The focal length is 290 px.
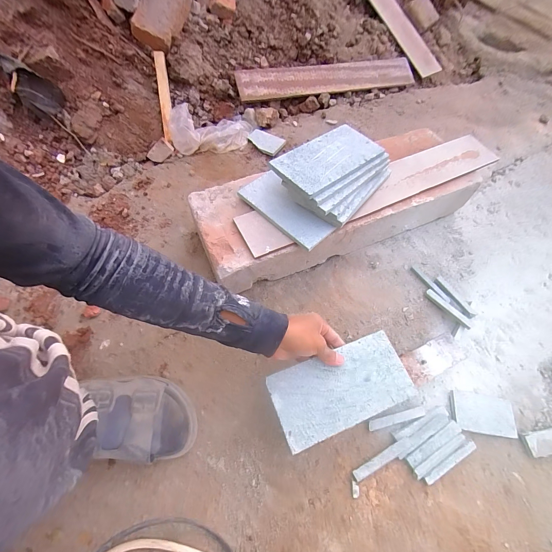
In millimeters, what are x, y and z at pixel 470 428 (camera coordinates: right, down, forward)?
(312, 245, 461)

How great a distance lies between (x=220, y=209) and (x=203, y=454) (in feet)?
1.344

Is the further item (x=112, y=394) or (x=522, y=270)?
(x=522, y=270)

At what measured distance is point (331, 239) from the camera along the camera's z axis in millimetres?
537

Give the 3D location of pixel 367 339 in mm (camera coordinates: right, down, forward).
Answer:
(140, 97, 440)

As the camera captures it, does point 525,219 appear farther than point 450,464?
Yes

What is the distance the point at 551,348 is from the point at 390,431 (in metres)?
0.371

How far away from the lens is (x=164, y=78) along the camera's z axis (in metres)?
0.793

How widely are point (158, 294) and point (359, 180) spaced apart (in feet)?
1.275

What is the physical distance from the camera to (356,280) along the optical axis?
0.598 meters

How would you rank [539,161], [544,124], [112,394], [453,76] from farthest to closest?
1. [453,76]
2. [544,124]
3. [539,161]
4. [112,394]

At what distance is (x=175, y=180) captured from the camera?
72.7 centimetres

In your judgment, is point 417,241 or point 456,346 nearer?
point 456,346

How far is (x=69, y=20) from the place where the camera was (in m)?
0.702

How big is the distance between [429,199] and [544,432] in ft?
1.460

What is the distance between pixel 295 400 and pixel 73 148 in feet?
2.634

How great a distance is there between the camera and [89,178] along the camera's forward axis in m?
0.724

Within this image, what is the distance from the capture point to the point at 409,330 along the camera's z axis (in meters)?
0.550

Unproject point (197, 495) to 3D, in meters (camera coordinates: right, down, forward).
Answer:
(-0.111, 0.312, 0.408)

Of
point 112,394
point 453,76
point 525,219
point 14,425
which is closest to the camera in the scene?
point 14,425

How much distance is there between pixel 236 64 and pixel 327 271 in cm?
73.6

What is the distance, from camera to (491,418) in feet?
1.539

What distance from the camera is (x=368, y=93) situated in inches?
37.25
